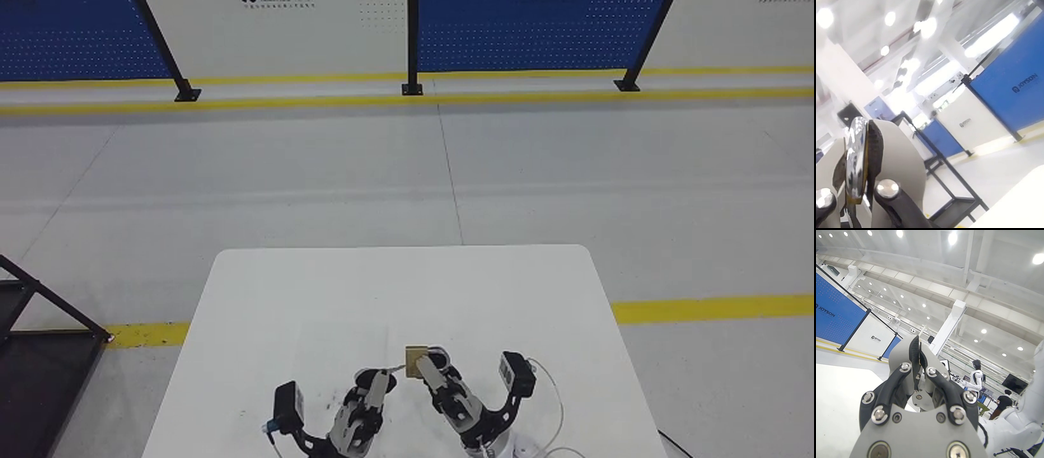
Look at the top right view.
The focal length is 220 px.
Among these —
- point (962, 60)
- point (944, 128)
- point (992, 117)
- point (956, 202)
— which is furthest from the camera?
point (962, 60)

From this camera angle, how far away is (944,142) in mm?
4682

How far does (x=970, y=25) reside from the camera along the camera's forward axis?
662.9 centimetres

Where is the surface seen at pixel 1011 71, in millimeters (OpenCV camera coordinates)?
(892, -465, 2865)

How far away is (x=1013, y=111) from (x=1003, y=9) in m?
4.541

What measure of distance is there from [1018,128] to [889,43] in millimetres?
3784

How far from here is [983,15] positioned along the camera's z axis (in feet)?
21.925

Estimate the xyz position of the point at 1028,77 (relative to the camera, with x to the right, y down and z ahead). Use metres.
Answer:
(1.027, -0.384, 2.768)

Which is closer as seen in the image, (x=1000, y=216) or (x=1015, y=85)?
(x=1000, y=216)

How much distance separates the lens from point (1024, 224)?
490 millimetres

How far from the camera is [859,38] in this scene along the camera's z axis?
477.1 centimetres

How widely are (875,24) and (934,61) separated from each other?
83.92 inches

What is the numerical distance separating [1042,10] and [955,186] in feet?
7.016

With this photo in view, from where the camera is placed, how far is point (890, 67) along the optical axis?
234.73 inches

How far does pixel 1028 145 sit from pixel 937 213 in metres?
1.916

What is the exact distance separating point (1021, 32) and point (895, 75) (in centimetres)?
410.6

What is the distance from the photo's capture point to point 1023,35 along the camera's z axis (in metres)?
2.504

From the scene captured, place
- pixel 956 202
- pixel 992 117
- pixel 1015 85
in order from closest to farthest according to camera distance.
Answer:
pixel 956 202 → pixel 1015 85 → pixel 992 117

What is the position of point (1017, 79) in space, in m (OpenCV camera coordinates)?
(0.959, -0.374, 2.886)

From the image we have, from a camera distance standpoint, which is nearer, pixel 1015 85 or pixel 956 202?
pixel 956 202

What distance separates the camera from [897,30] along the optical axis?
5589 mm

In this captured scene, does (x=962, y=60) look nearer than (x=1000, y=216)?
No

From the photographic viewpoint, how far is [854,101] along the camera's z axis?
371.1 centimetres
